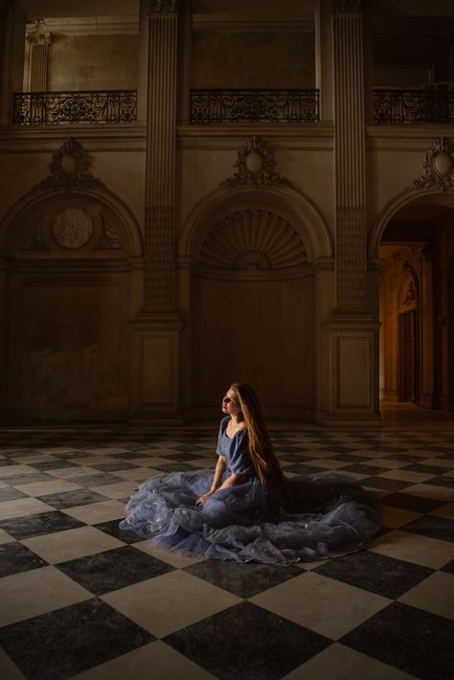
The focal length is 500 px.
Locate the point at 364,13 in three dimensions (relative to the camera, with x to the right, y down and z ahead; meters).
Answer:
(2.76, -6.54, 9.98)

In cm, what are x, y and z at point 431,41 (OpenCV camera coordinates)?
(510, -745, 1242)

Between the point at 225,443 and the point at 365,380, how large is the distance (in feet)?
21.6

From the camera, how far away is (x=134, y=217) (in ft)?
32.1

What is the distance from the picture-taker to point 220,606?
2.14m

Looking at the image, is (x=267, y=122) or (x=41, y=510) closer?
(x=41, y=510)

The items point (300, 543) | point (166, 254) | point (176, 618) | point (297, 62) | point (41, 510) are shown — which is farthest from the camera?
point (297, 62)

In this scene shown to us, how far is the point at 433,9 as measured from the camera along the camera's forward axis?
33.8 ft

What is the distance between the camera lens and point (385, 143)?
386 inches

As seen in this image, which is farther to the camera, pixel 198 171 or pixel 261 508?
pixel 198 171

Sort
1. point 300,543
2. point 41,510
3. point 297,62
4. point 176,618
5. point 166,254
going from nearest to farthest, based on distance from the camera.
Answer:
point 176,618
point 300,543
point 41,510
point 166,254
point 297,62

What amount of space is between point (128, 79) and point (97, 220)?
16.0ft

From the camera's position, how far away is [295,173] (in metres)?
9.84

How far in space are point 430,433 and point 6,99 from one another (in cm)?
1041

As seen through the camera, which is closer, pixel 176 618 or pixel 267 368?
pixel 176 618

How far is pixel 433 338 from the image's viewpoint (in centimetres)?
1381

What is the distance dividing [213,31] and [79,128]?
534 cm

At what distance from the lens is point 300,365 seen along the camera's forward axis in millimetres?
10594

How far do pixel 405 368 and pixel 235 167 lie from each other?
32.2 feet

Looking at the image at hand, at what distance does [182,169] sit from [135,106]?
1814mm

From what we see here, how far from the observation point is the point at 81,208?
33.4ft

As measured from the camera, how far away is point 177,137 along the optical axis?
9.84 m

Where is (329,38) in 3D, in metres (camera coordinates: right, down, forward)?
(2.08, -6.09, 10.06)
